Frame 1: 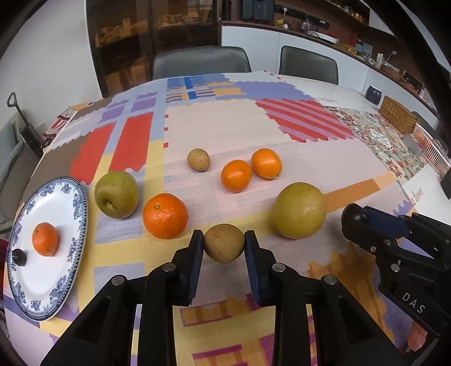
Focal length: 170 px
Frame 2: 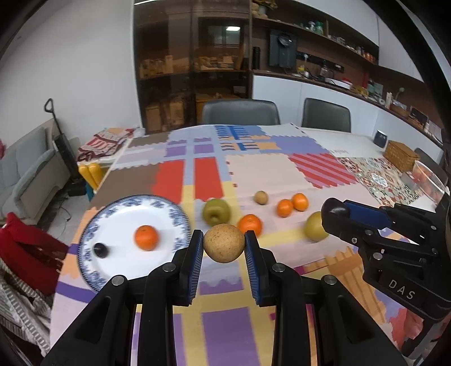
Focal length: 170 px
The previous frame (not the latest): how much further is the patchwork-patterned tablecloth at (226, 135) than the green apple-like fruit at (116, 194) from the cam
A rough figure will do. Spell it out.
one hundred fifteen millimetres
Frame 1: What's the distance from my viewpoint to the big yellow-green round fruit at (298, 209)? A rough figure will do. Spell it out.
one hundred twenty-five millimetres
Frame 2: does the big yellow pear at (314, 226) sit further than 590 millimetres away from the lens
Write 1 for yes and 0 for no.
0
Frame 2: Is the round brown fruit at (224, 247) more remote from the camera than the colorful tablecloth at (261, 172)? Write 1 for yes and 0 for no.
0
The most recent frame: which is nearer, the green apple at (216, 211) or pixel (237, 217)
the green apple at (216, 211)
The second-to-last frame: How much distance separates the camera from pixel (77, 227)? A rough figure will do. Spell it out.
one hundred thirty-eight millimetres
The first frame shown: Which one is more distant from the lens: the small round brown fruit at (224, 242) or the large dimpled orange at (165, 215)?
the large dimpled orange
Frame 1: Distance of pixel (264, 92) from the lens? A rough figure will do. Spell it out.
three hundred eighty-six millimetres
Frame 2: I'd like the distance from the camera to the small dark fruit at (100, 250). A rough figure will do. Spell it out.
two hundred seventeen millimetres
